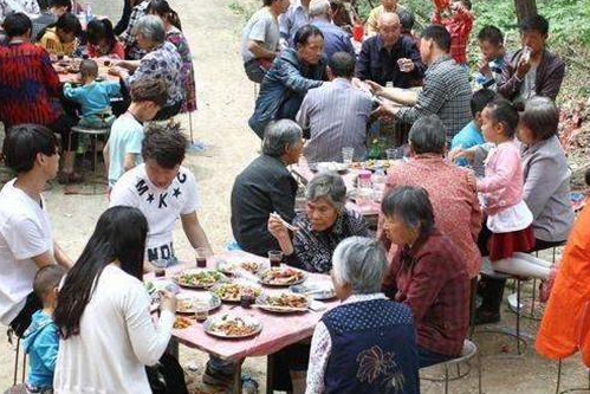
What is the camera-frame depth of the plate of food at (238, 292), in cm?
603.1
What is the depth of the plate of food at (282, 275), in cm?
624.2
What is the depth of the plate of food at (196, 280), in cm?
617.2
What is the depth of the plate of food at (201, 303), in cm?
585.5
